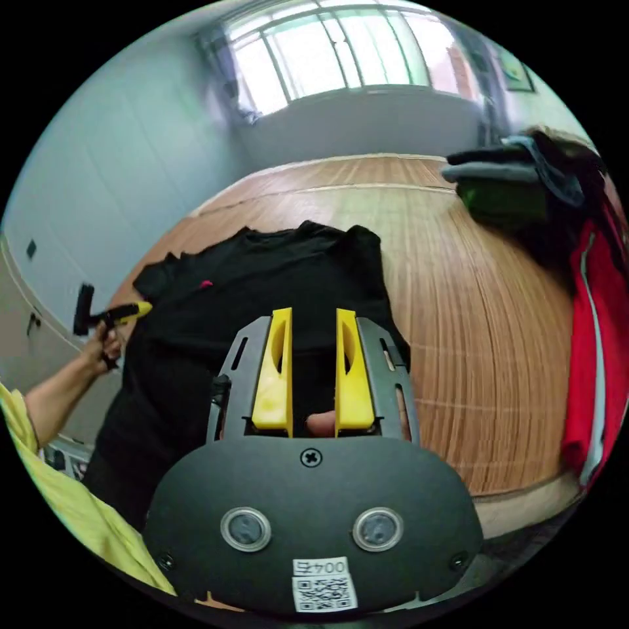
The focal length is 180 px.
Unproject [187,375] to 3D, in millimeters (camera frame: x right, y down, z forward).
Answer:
(-327, 146, 409)

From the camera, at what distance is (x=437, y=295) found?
401 millimetres

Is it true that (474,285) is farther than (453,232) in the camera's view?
No

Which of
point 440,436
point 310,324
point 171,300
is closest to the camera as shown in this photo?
point 440,436

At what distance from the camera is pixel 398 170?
101.6cm

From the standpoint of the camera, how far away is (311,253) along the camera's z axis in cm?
58.5

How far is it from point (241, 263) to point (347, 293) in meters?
0.443

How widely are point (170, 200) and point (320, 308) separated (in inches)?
113.37

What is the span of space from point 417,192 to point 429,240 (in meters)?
0.468

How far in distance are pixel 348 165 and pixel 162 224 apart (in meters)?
2.409

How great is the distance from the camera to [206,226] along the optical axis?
1128 millimetres

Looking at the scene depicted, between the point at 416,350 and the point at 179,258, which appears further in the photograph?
the point at 179,258

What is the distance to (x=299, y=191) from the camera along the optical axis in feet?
3.404

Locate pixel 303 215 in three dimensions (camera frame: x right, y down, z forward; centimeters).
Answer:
(-3.8, -49.9, 80.0)

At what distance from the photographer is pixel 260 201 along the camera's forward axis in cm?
111.5

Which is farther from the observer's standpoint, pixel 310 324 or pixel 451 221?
pixel 451 221

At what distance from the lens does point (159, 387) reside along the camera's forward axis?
0.411 meters

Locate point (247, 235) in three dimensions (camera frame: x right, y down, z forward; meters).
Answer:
(-0.298, -0.389, 0.771)

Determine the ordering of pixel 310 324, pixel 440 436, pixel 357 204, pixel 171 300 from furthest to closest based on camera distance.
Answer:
1. pixel 357 204
2. pixel 171 300
3. pixel 310 324
4. pixel 440 436

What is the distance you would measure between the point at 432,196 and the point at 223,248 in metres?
1.079

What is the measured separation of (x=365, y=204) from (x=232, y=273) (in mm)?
667

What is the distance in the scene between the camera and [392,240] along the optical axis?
21.88 inches

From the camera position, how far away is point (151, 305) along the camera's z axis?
0.653 m
